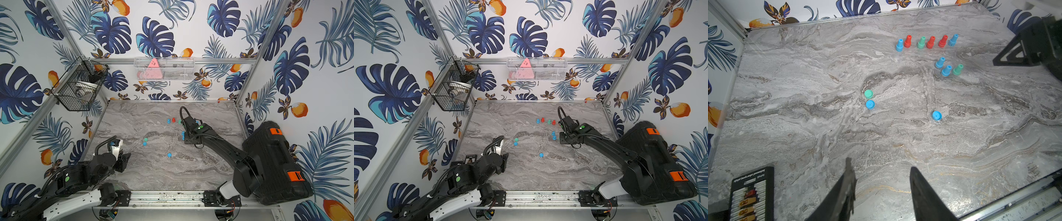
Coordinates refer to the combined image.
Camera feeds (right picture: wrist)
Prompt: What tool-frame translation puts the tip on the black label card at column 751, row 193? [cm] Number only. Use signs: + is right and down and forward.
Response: (-26.0, 17.3, 8.3)

